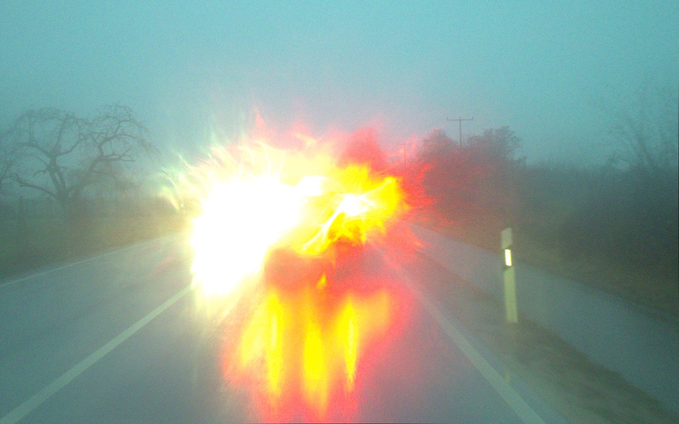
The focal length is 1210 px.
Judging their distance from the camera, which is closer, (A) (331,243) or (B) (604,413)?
(B) (604,413)

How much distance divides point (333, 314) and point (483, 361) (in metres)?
9.72

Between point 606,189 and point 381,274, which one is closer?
point 381,274

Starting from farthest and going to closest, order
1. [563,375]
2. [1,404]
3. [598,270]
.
1. [598,270]
2. [563,375]
3. [1,404]

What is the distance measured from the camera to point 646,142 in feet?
78.9

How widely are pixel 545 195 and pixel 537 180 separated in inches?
235

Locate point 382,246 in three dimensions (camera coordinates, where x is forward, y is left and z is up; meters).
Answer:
(20.37, -0.75, -0.64)

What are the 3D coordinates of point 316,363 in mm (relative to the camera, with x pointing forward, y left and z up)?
(20186, 348, -2578)

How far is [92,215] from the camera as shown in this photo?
46.8 metres

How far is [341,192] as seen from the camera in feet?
66.5

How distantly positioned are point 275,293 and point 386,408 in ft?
39.0

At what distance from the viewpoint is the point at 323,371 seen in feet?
66.3

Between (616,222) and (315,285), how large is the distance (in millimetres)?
10838

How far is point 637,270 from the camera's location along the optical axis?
23824 mm

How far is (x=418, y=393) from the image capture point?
8904 millimetres

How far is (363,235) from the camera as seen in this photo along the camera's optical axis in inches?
801

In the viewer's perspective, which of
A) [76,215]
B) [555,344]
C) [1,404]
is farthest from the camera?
[76,215]

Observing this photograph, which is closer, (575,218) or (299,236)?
(299,236)

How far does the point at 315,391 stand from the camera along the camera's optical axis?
20.2 meters

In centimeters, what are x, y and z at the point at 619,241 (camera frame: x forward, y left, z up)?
(2535, -591, -71)

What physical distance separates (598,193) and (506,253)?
16.7m

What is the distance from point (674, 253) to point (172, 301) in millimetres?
10796

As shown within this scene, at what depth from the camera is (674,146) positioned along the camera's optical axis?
23.5 m
